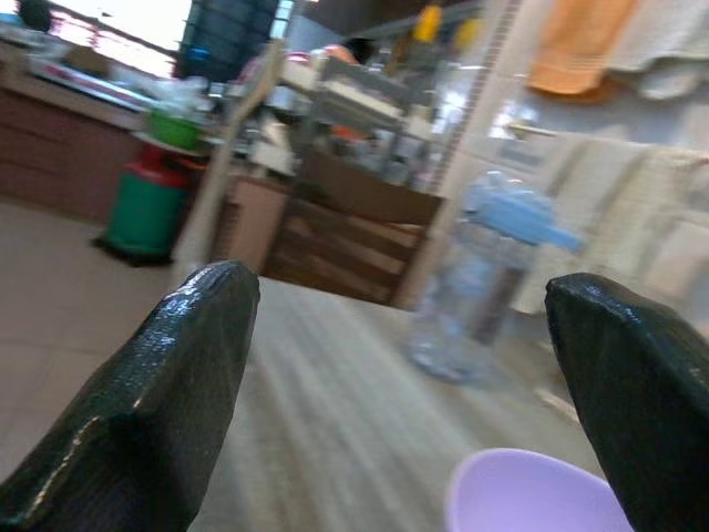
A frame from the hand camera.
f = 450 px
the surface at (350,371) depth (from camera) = 396 millimeters
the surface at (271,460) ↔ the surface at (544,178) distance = 943 millimeters
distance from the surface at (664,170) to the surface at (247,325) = 900 millimeters
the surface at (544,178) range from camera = 1014 millimeters
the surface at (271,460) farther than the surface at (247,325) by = 161 millimeters
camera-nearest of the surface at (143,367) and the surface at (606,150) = the surface at (143,367)
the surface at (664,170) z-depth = 779 millimeters
